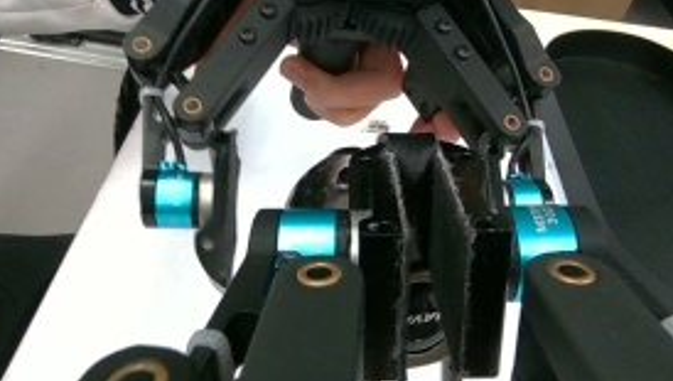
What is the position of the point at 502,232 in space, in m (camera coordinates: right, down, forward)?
(0.024, 0.006, 0.076)

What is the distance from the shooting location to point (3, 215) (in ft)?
3.585

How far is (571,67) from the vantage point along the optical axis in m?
0.469

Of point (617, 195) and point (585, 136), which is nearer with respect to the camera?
point (617, 195)

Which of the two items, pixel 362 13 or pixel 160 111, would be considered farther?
pixel 362 13

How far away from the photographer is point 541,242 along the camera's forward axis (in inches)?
3.24

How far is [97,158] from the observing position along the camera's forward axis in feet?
3.996

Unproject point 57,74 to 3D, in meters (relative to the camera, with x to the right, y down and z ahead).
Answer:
(-0.726, -0.302, 1.403)

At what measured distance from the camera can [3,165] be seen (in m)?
1.176

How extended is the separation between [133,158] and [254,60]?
217mm

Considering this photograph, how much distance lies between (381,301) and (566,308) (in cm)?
2.9

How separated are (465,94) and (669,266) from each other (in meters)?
0.245

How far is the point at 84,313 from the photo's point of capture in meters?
0.270

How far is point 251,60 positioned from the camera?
0.155 m

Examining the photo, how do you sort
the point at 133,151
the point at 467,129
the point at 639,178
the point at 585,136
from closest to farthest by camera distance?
the point at 467,129 → the point at 133,151 → the point at 639,178 → the point at 585,136

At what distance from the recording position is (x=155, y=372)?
5.5cm

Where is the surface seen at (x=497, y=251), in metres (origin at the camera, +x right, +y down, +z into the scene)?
(0.023, 0.009, 0.076)

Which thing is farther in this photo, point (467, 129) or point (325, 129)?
point (325, 129)

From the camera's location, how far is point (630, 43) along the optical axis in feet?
1.550

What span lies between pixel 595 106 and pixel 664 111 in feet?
0.206

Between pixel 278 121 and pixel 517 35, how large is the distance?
23.9 cm

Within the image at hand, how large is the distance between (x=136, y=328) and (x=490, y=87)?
20.5cm

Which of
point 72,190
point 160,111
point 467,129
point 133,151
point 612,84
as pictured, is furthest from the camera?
point 72,190
